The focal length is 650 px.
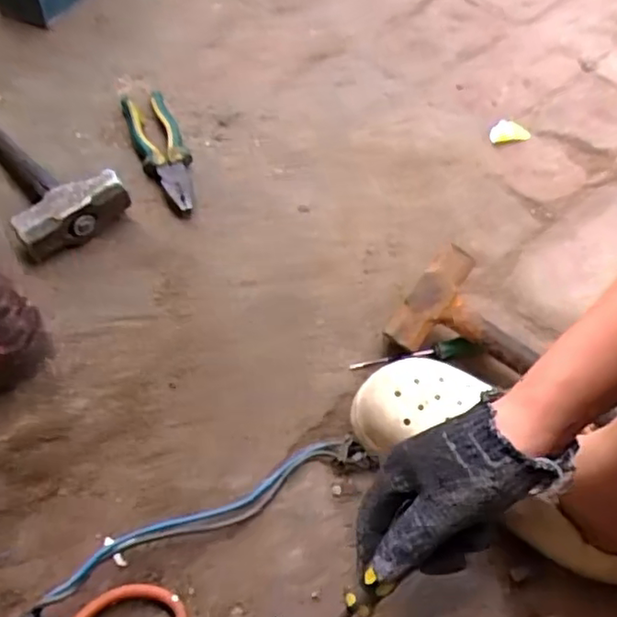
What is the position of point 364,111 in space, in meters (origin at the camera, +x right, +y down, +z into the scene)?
(0.069, -0.241, 0.791)

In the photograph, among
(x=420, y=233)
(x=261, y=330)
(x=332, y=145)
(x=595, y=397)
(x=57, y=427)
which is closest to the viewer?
(x=595, y=397)

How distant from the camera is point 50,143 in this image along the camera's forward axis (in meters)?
0.723

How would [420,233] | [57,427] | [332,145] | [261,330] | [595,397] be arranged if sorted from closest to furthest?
1. [595,397]
2. [57,427]
3. [261,330]
4. [420,233]
5. [332,145]

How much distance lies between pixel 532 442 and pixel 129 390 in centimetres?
34.9

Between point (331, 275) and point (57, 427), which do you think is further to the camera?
point (331, 275)

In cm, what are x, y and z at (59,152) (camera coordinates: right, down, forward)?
(-27.8, -17.3, 72.0)

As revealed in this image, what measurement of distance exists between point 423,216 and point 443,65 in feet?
0.933

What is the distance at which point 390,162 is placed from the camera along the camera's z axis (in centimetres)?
74.9

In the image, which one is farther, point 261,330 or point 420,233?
point 420,233

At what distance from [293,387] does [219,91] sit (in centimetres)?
41.5

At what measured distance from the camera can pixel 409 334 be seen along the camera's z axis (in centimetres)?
57.6

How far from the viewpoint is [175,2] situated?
0.925 m

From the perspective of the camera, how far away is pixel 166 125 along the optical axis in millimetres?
746

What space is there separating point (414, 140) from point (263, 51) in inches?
10.00

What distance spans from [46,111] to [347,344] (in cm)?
45.5

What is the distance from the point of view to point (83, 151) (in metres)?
0.728

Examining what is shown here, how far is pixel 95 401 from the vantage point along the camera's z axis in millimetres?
553

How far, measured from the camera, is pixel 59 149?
72.3 centimetres

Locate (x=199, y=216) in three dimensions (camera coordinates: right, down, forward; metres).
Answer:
(-0.113, -0.096, 0.672)

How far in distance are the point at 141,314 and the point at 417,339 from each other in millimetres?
255

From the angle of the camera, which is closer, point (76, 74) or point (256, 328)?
point (256, 328)

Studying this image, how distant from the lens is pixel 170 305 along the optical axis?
0.616 m
